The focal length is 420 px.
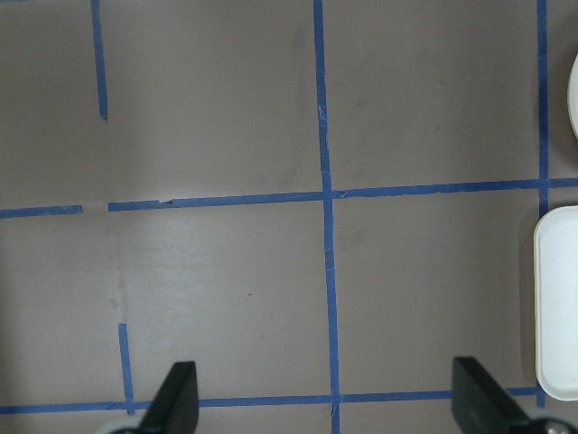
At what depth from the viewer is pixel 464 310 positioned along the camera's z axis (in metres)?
0.478

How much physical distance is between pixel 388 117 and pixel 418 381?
0.304 metres

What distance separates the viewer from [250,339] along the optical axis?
0.491 metres

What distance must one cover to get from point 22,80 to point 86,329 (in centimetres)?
29.4

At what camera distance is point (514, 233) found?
467 mm

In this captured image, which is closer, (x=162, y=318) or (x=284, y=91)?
(x=284, y=91)

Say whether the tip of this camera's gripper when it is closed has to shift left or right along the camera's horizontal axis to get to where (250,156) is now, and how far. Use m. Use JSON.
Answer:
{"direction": "left", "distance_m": 0.057}

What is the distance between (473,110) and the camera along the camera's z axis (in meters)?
0.456

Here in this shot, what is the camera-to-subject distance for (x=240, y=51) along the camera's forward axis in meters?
0.458

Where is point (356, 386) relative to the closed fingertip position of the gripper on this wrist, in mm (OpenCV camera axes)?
(65, 141, 332)

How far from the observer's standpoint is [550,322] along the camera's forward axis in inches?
18.64

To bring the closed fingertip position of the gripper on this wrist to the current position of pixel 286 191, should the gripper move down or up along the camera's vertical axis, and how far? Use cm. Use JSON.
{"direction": "up", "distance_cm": 8.7}

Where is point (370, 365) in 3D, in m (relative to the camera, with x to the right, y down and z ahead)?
(0.093, 0.173, 0.489)

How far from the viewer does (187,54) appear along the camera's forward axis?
1.512 ft

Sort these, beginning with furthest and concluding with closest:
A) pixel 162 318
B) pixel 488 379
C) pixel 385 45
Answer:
pixel 162 318
pixel 385 45
pixel 488 379

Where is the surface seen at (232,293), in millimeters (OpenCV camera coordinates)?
(-68, 88, 487)

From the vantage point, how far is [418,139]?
46.1cm

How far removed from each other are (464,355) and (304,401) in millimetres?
193

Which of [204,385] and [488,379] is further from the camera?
[204,385]

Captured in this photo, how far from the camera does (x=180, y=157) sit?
0.473m

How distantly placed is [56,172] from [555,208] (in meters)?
0.562

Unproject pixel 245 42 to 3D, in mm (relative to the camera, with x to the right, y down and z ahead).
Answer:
(-50, -189, 457)

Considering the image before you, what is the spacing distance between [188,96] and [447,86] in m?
0.283

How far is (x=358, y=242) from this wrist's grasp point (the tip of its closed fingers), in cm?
32.3

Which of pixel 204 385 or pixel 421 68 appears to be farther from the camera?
pixel 204 385

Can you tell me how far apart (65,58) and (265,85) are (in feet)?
0.741

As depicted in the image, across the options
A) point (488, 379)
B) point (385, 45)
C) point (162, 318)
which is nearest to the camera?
point (488, 379)
